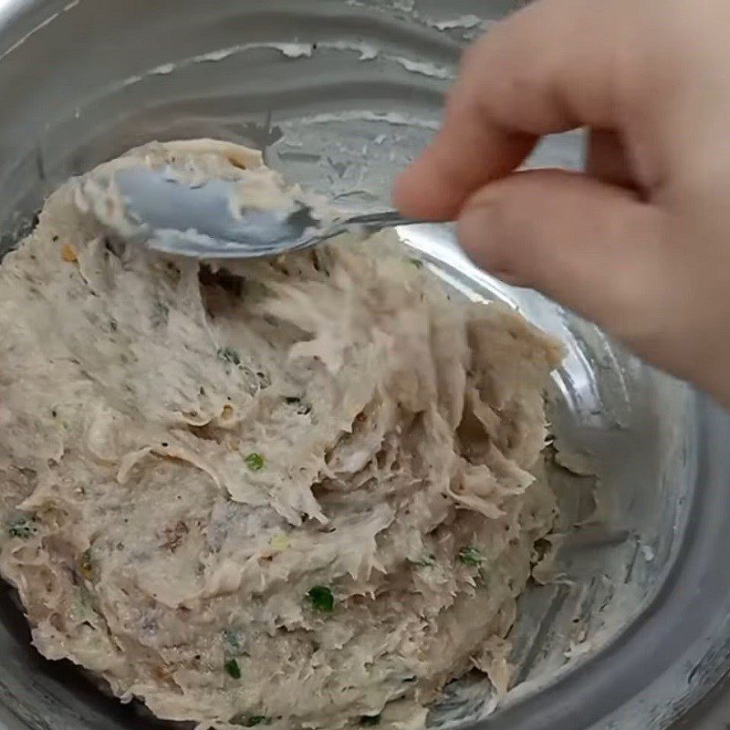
[INFO] lens-to-metal spoon distance (centimeters): 45
[INFO] true distance the surface at 215,401 to the metal spoon at 223,220 (centimeters): 6
[INFO] straight-line distance the surface at 318,564 to the surface at 381,259 (centimeters): 11
[INFO] the surface at 318,564 camera depth (centimeters): 45
[INFO] the surface at 391,516 depth value (centimeters): 46
